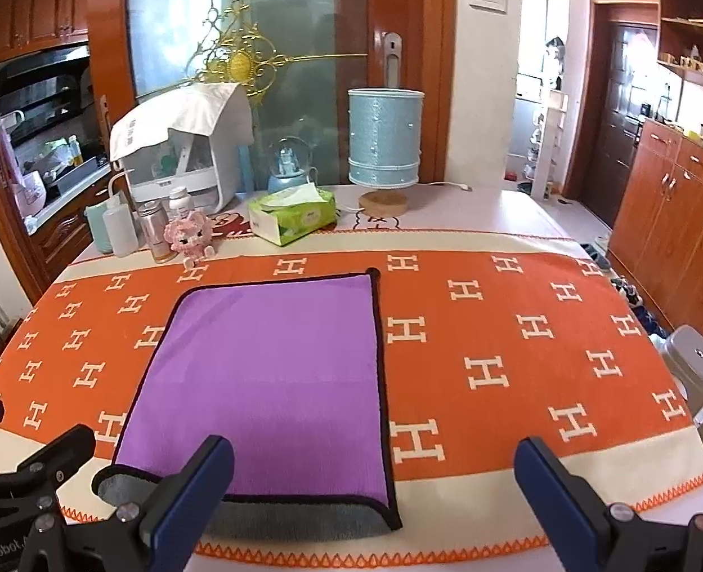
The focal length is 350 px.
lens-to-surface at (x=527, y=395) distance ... 0.323 m
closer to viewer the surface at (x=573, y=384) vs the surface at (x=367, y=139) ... the surface at (x=573, y=384)
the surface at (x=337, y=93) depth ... 0.748 m
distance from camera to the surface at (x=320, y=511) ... 0.221 m
